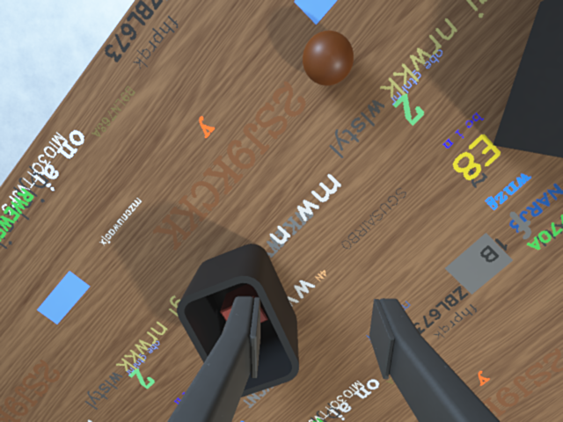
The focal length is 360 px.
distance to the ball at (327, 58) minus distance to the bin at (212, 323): -0.070 metres.
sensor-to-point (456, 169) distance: 0.322 metres.
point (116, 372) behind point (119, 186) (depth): 0.056 metres.
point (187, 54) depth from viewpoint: 0.299 metres.
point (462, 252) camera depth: 0.344 metres.
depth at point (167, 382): 0.390 metres.
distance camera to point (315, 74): 0.273 metres.
